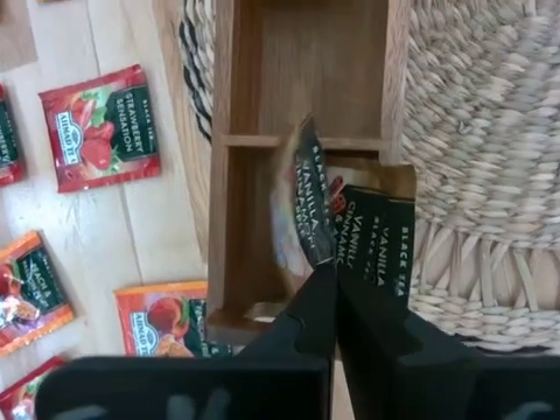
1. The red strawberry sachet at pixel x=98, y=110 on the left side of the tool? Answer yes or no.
Yes
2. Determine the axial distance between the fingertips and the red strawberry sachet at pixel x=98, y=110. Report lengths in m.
About 0.142 meters
